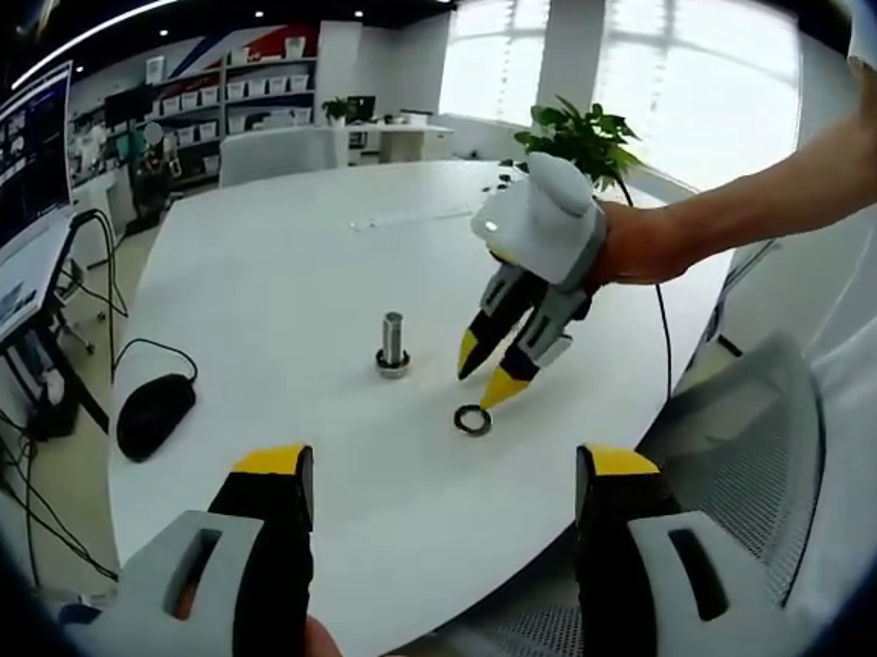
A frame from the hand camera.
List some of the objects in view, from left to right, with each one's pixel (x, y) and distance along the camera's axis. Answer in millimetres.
1. white storage bin: [256, 87], 3154 mm
2. green potted plant: [337, 110], 2650 mm
3. metal bolt: [392, 322], 291 mm
4. green potted plant: [595, 141], 829 mm

